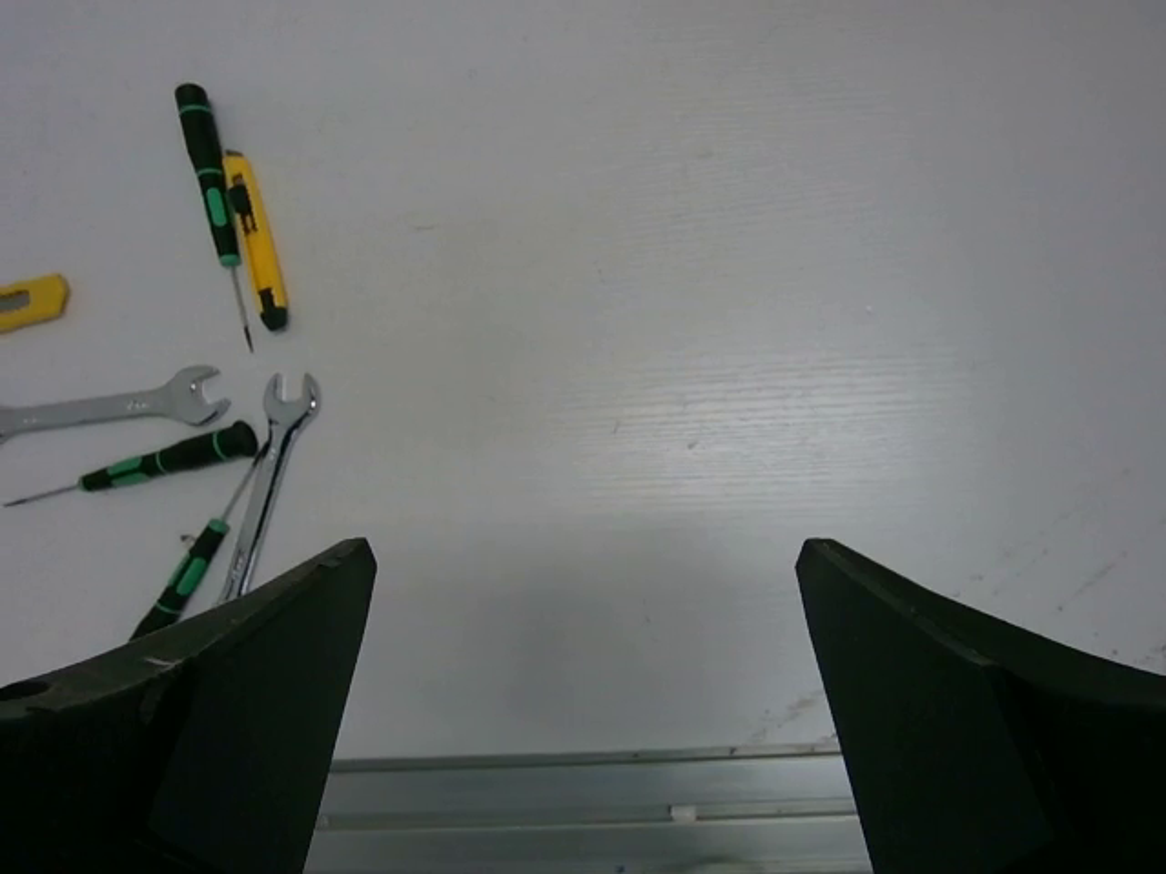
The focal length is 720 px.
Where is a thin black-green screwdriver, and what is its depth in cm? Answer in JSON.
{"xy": [201, 132], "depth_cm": 38.4}
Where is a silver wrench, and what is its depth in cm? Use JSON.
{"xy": [288, 417], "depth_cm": 37.5}
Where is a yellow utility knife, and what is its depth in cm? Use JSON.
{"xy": [245, 199], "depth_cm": 38.3}
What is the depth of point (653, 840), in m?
0.343
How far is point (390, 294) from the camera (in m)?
0.377
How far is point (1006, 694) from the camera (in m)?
0.076
